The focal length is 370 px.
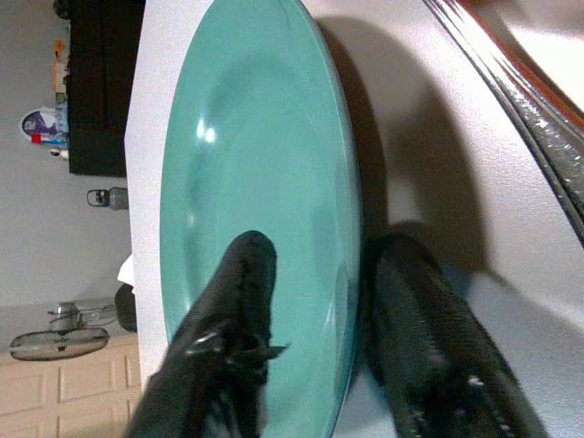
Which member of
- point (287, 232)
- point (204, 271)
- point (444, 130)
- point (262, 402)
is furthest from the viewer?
point (204, 271)

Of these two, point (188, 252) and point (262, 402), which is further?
point (188, 252)

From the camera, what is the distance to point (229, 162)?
0.673 ft

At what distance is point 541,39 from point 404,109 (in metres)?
0.04

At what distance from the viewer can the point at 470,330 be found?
63 millimetres

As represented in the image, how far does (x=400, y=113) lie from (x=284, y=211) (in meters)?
0.07

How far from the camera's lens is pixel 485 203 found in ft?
0.28

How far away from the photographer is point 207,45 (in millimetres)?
189

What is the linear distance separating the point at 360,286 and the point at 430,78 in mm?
58

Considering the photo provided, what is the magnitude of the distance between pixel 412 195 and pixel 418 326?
48 mm

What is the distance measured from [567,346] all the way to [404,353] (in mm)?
35

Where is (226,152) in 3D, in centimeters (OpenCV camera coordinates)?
(-3.7, -3.3, 20.8)

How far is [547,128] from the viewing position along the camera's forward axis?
0.07 meters

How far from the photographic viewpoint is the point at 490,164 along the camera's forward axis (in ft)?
0.28

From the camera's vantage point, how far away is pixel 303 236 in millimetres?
144

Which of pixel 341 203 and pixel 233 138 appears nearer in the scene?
pixel 341 203

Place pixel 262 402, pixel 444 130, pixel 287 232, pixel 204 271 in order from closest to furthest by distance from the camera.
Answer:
pixel 262 402 < pixel 444 130 < pixel 287 232 < pixel 204 271

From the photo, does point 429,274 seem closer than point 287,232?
Yes

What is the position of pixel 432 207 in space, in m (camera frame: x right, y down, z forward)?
(0.037, -0.001, 0.100)

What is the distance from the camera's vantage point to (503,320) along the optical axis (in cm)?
8.5

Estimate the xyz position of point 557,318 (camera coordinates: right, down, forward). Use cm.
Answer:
(5.3, 2.1, 7.5)

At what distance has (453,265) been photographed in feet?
0.31

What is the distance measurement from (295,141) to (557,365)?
105 millimetres
